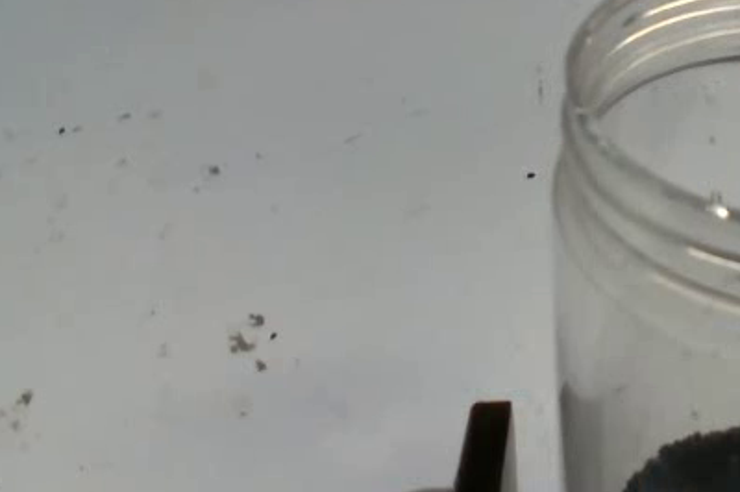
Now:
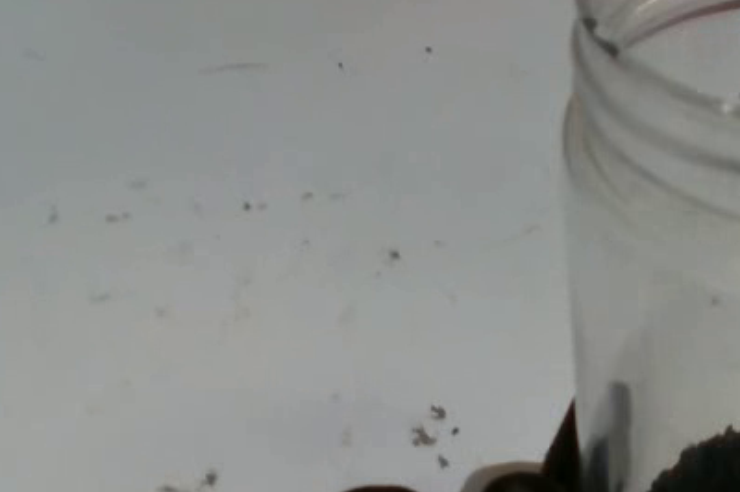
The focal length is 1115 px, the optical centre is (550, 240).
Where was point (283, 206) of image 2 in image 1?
[100, 128]
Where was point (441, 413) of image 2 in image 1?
[259, 320]
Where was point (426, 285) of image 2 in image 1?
[247, 199]
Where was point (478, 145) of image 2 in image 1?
[301, 58]
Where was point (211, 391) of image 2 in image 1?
[26, 314]
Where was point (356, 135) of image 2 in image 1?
[175, 54]
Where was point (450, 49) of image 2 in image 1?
out of view
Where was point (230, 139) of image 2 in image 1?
[43, 64]
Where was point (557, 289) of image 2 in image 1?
[379, 195]
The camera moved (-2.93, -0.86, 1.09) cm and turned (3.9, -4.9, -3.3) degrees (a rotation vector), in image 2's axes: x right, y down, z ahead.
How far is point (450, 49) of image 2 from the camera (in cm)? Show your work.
Same point in image 1: out of view, so can't triangulate
Depth ≈ 54.4 cm
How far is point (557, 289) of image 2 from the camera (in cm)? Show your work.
Same point in image 1: (379, 195)
Lens distortion: small
Without the rotation = (379, 195) rotated by (-3.9, 4.9, 3.3) degrees = (476, 264)
Shift in x = 476 - 557 = -81 px
Pixels from centre = 476 - 550 = -74 px
Depth = (focal length * move right - pixels from centre * move ahead) / shift = (1115 * (-2.93) - (-74) * 1.09) / (-81) = (-3266.95 - (-80.66)) / (-81) = -3186.29 / (-81) = 39.3 cm
